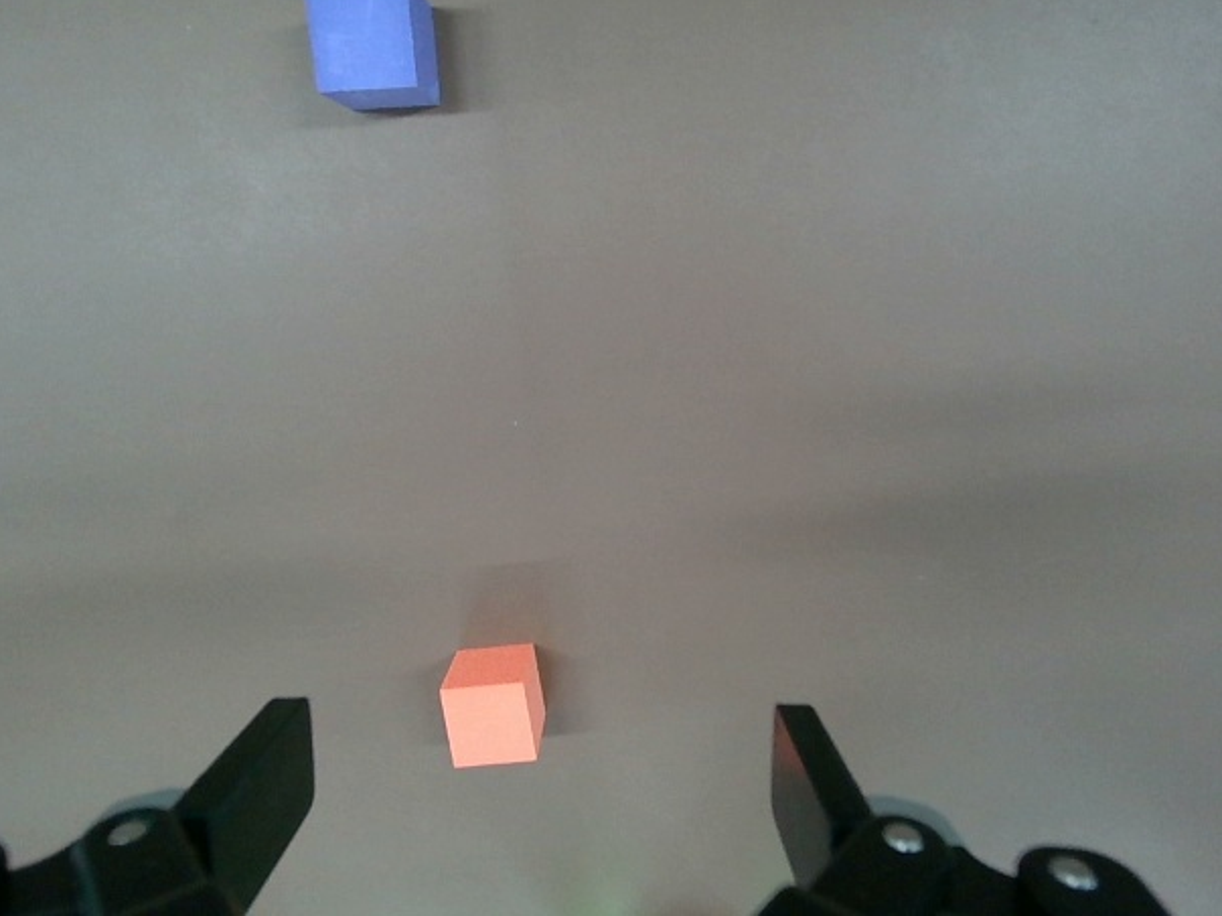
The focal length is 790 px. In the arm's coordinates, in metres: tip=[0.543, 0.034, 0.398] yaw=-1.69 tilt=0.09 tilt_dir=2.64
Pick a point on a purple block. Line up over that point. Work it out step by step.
Purple block: pixel (371, 41)
Where the gripper would land: (600, 401)
Error right in the picture ≈ -0.128 m
Error up in the picture ≈ 0.223 m
Picture right, in the arm's axes = (cos(yaw), sin(yaw)) = (cos(-1.69), sin(-1.69)) = (-0.119, -0.993)
Picture up, in the arm's axes = (-sin(yaw), cos(yaw)) = (0.993, -0.119)
Move = error right × picture right + error up × picture up = -0.128 × (-0.119, -0.993) + 0.223 × (0.993, -0.119) = (0.237, 0.101) m
Goal = tip + move = (0.543, 0.034) + (0.237, 0.101) = (0.780, 0.135) m
Length of the move = √(0.237² + 0.101²) = 0.258 m
Lined up already (within 0.02 m)? 0.258 ≥ 0.02, so no
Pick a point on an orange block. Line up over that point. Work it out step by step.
Orange block: pixel (491, 702)
Where the gripper would land: (600, 401)
Error right in the picture ≈ -0.077 m
Error up in the picture ≈ -0.207 m
Picture right, in the arm's axes = (cos(yaw), sin(yaw)) = (cos(-1.69), sin(-1.69)) = (-0.119, -0.993)
Picture up, in the arm's axes = (-sin(yaw), cos(yaw)) = (0.993, -0.119)
Move = error right × picture right + error up × picture up = -0.077 × (-0.119, -0.993) + (-0.207) × (0.993, -0.119) = (-0.196, 0.101) m
Goal = tip + move = (0.543, 0.034) + (-0.196, 0.101) = (0.347, 0.135) m
Length of the move = √((-0.196)² + 0.101²) = 0.220 m
Lined up already (within 0.02 m)? 0.220 ≥ 0.02, so no
